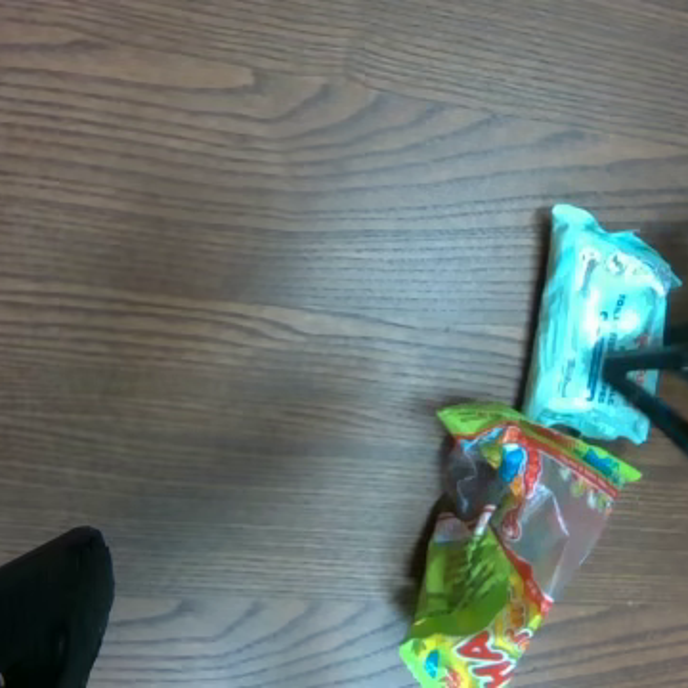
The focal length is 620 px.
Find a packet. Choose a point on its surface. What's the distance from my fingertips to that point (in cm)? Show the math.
Where the fingertips would meet: pixel (422, 565), depth ≈ 9.5 cm
Packet: pixel (610, 278), depth ≈ 33.6 cm
Ahead = object depth − fingertip depth = 33.6 − 9.5 = 24.1 cm
Right of the fingertips ≈ 9.9 cm
Down from the fingertips ≈ -7.1 cm
Total distance = √(ahead² + right² + down²) = √(24.1² + 9.9² + (-7.1)²) = 27.0 cm
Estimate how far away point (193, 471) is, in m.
0.33
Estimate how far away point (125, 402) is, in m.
0.32
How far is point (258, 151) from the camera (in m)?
0.33
